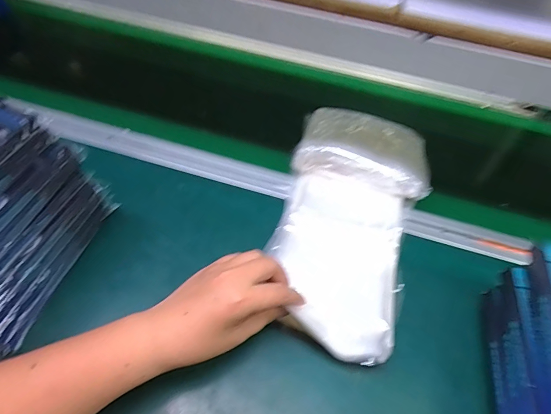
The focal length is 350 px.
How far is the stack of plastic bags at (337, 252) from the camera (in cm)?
42.8
